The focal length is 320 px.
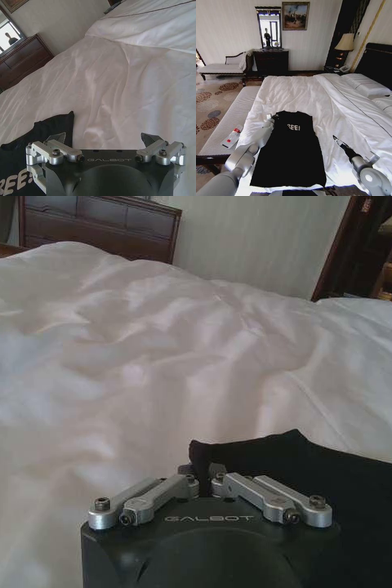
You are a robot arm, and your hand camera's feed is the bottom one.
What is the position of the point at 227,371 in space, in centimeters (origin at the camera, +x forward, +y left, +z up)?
(37.0, -3.6, 2.4)

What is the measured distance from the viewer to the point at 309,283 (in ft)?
10.977

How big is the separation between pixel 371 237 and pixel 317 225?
0.495 meters

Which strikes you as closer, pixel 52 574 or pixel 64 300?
pixel 52 574

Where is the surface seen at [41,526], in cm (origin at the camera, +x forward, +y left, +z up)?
(16.2, 8.1, -7.0)

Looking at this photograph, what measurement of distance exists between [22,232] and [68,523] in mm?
2693

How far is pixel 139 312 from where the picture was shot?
0.530 meters

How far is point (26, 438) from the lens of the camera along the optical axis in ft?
0.736

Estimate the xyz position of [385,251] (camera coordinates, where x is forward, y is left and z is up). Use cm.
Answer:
(301.2, -173.2, 128.7)

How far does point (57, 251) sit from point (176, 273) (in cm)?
34.4

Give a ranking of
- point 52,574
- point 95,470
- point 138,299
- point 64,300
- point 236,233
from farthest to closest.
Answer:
1. point 236,233
2. point 138,299
3. point 64,300
4. point 95,470
5. point 52,574

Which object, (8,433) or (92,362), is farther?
(92,362)

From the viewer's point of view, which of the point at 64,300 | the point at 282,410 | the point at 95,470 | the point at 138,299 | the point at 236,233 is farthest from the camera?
the point at 236,233

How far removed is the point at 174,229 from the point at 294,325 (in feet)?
6.853

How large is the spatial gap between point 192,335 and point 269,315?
341 millimetres

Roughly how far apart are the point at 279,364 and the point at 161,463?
0.262 meters

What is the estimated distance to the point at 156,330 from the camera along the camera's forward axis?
1.509 feet

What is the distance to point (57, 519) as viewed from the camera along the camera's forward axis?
0.169 metres

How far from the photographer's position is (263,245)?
3094mm

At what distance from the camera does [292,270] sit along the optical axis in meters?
3.256

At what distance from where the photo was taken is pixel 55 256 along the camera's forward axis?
75.9 centimetres

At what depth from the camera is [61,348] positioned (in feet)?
1.042

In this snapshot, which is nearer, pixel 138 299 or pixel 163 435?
pixel 163 435
